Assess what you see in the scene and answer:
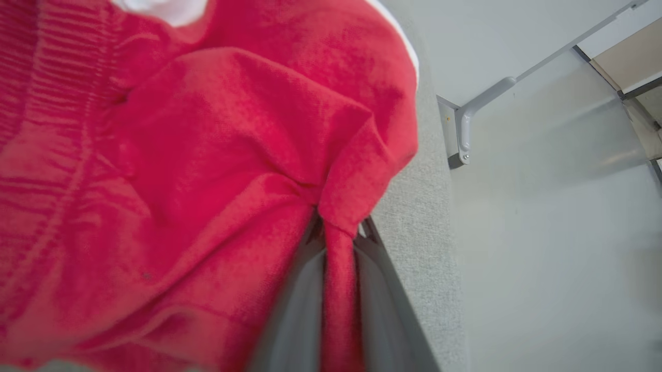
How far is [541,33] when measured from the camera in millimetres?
592

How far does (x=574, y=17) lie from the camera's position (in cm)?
54.7

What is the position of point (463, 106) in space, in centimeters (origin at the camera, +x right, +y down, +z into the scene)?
(42.8, -25.7, 81.7)

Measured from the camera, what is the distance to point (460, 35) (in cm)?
61.9

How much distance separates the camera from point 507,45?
63.1 centimetres

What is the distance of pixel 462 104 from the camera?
0.824 meters

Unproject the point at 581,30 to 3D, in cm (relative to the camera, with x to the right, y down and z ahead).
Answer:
(59.6, -37.2, 57.0)

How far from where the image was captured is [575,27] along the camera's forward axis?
1.859 ft

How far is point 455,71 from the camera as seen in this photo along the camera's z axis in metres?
0.718

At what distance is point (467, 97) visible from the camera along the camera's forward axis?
2.653ft
